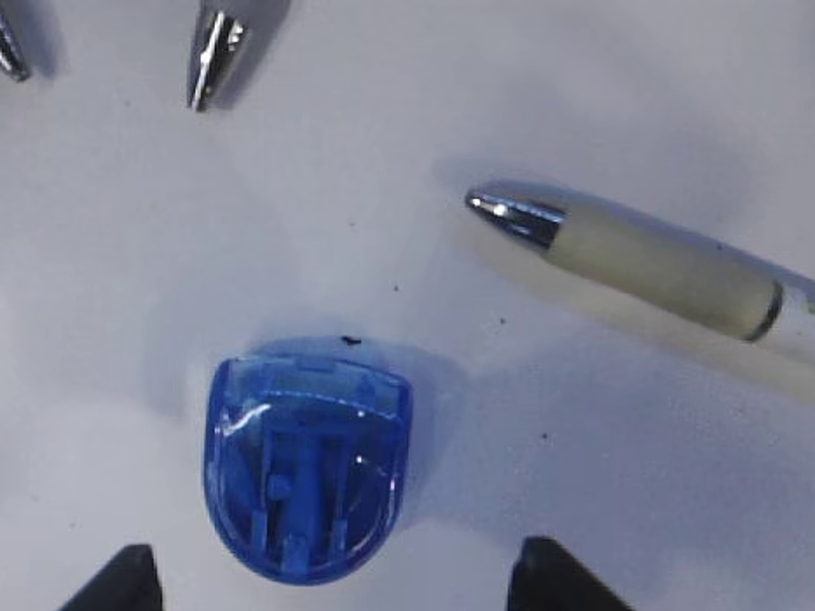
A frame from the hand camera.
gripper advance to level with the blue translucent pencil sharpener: 3.5 centimetres
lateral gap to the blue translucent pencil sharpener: left by 0.3 centimetres
